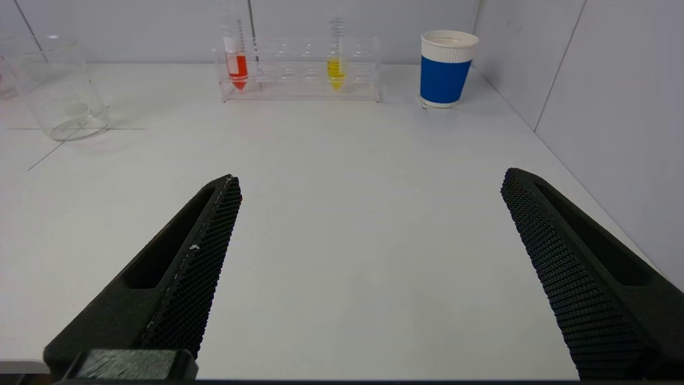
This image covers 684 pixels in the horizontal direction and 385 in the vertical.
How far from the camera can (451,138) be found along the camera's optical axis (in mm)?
438

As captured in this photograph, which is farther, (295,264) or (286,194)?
(286,194)

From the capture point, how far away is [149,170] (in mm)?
375

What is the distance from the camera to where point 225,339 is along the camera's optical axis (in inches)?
8.87

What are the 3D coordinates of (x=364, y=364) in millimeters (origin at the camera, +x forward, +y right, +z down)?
(213, 12, 103)

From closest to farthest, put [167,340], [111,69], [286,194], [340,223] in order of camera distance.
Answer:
[167,340] → [340,223] → [286,194] → [111,69]

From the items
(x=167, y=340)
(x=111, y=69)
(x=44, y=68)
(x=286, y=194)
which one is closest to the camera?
(x=167, y=340)

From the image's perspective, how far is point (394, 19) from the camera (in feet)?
2.037

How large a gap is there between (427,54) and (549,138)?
188 mm

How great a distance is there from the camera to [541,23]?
0.432 meters

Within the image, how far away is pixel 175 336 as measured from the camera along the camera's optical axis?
7.5 centimetres

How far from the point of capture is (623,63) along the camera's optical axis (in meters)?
0.307

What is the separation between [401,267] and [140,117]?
41.6 cm

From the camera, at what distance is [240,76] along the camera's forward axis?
506 mm

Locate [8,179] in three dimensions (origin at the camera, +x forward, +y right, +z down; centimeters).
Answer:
(36.1, -35.2, -1.8)

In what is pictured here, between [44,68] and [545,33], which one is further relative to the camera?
[545,33]

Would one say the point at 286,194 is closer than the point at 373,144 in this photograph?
Yes

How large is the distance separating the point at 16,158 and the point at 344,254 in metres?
0.399

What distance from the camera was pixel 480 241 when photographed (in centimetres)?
29.6

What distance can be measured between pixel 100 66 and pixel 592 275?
803 millimetres

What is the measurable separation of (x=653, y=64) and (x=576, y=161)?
116mm

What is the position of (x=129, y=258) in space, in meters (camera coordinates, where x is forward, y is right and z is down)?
(0.279, -0.173, 0.049)

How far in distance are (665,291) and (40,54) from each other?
510mm
